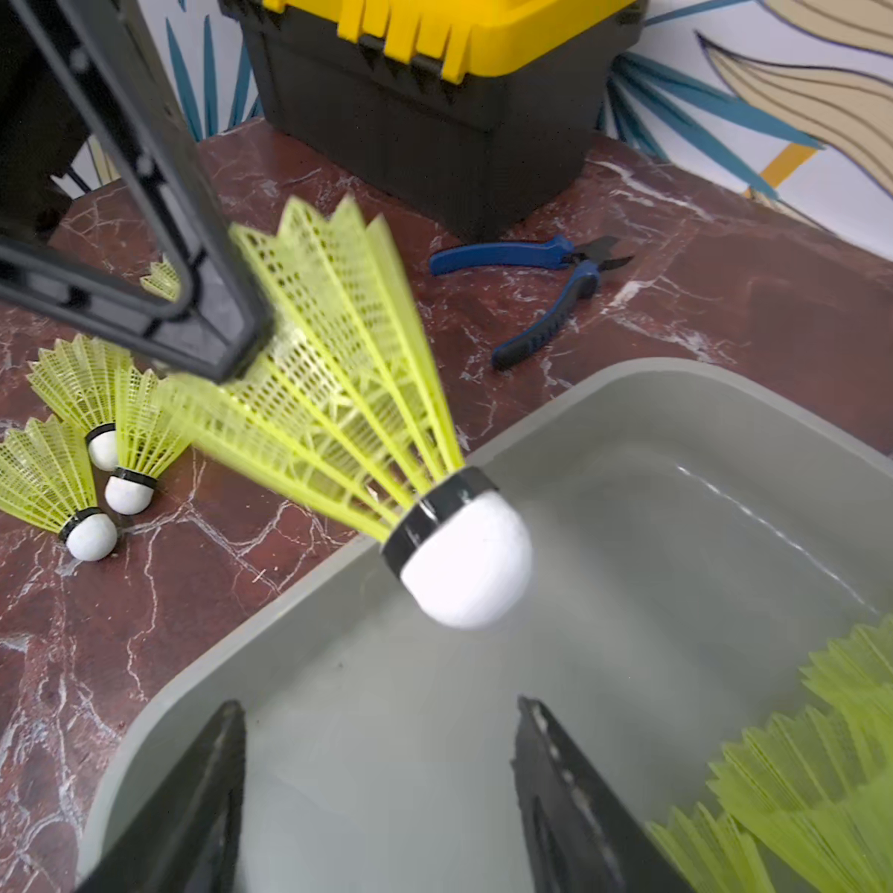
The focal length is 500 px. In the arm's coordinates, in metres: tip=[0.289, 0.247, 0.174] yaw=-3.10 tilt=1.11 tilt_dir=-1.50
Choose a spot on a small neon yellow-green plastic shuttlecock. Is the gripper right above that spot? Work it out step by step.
Small neon yellow-green plastic shuttlecock: pixel (332, 423)
Spot straight below the gripper: (398, 793)
Offset right in the picture ~ -0.007 m
Offset up in the picture ~ 0.043 m
Picture right, in the arm's axes = (cos(yaw), sin(yaw)) = (cos(-3.10), sin(-3.10)) = (-0.999, -0.042)
Picture up, in the arm's axes = (-sin(yaw), cos(yaw)) = (0.042, -0.999)
Move = offset right * picture right + offset up * picture up = -0.007 * (-0.999, -0.042) + 0.043 * (0.042, -0.999) = (0.009, -0.043) m
New position = tip + move = (0.289, 0.247) + (0.009, -0.043) = (0.298, 0.204) m
Length of the move = sqrt(0.009**2 + (-0.043)**2) = 0.044 m
Lined up (within 0.02 m)? 0.044 >= 0.02, so no
